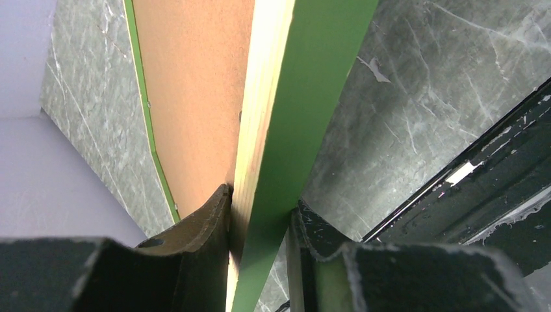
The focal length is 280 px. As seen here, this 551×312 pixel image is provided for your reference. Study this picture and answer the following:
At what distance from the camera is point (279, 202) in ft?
0.349

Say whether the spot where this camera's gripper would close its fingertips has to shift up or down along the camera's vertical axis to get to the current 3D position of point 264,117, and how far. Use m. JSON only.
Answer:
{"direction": "up", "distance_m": 0.029}

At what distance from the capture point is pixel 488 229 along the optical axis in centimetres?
28.5

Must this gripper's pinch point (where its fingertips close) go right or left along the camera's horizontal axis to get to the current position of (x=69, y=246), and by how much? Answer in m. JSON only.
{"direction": "left", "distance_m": 0.019}

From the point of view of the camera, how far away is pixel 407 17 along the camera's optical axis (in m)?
0.283

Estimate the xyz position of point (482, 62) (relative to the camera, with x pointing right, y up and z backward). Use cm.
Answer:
(19.7, 9.0, -26.3)

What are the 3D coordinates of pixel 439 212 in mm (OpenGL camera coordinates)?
(181, -60, -306)

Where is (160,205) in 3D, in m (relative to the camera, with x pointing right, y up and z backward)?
(-0.217, -0.090, -0.531)

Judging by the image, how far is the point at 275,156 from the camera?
89 mm

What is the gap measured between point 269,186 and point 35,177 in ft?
2.227

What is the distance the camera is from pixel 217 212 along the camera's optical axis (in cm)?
10.5

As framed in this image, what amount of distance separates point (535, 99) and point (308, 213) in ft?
0.908

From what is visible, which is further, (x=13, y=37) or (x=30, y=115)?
(x=30, y=115)

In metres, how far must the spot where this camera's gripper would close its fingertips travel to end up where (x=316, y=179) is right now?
0.229

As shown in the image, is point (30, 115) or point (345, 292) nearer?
point (345, 292)

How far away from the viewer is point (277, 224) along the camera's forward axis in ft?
0.381

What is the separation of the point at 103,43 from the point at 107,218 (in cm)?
34.8

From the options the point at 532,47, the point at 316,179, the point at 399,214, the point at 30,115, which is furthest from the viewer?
the point at 30,115

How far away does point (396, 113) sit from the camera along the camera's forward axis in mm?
307

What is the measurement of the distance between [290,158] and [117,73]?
20.99 inches

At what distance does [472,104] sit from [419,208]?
4.79 inches

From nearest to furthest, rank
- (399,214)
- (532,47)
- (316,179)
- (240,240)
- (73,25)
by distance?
(240,240), (532,47), (399,214), (316,179), (73,25)

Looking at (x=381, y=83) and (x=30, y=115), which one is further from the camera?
(x=30, y=115)

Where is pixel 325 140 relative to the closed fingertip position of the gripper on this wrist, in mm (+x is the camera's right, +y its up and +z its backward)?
(70, 39, -203)

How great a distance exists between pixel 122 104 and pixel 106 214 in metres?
0.241

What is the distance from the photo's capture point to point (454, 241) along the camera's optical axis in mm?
304

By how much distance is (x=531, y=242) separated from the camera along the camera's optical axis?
0.270 metres
